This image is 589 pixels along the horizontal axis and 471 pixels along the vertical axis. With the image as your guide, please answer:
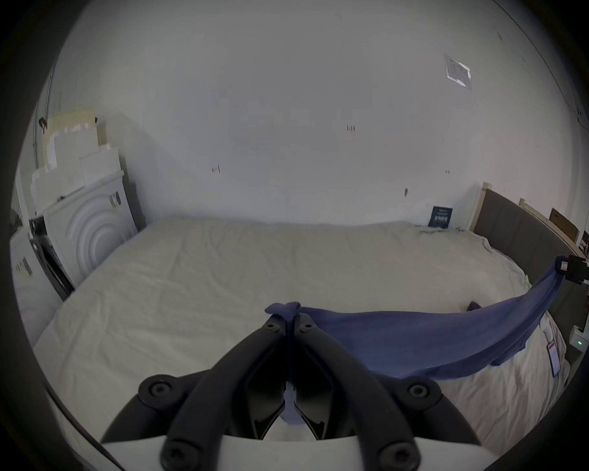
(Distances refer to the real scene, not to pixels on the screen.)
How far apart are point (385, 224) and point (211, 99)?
1.076 metres

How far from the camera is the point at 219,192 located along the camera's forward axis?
886mm

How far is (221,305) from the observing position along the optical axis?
16.99 inches

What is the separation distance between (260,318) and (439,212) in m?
1.122

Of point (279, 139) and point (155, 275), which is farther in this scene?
point (279, 139)

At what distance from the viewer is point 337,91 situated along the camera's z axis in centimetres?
63.3

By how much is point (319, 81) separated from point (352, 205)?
2.023ft

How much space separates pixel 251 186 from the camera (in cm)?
86.9

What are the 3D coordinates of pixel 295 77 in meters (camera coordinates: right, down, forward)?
(0.010, -0.689, 0.610)

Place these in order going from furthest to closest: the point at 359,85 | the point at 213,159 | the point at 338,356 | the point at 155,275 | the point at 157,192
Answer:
the point at 157,192
the point at 213,159
the point at 359,85
the point at 155,275
the point at 338,356

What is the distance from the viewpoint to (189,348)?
309 millimetres

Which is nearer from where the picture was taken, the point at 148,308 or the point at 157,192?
the point at 148,308

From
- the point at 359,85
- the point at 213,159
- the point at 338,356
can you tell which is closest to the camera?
the point at 338,356

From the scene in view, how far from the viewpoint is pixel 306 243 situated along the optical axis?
717 millimetres

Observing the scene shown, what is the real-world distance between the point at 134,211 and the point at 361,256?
142.7 centimetres

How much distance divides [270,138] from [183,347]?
2.734ft

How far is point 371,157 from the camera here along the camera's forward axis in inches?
30.45

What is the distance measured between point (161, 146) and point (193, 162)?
0.244 metres

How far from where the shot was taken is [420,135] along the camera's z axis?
0.691 m

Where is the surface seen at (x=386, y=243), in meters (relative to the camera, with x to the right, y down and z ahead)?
(0.389, 0.036, 0.714)

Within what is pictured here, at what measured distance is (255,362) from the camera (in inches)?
2.45

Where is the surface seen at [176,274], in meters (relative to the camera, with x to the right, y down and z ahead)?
(-0.390, 0.130, 0.519)

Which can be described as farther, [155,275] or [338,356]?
[155,275]
